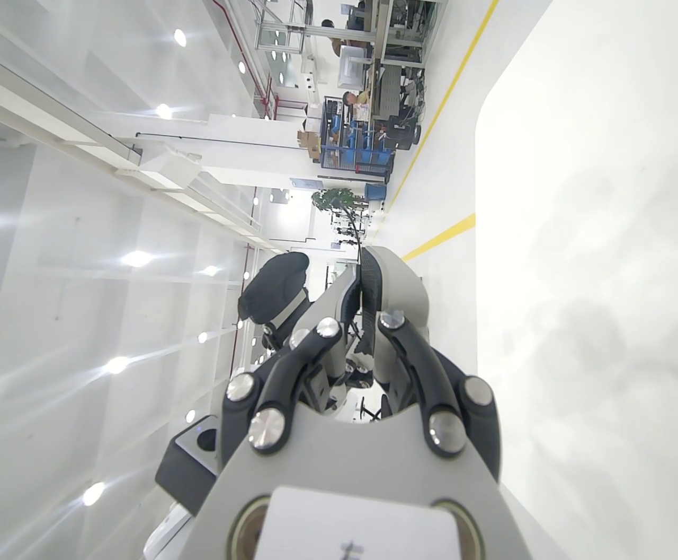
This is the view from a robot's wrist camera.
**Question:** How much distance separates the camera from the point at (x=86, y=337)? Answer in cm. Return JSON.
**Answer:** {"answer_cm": 342.2}

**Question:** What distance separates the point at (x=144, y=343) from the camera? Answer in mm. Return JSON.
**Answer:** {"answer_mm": 4233}

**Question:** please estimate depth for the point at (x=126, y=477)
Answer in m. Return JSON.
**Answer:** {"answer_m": 3.944}

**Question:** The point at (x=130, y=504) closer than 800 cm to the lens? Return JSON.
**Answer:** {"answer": true}

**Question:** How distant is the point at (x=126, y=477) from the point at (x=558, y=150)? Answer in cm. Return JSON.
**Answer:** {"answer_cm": 667.4}

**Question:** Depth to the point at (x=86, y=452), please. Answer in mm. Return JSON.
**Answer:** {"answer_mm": 3377}

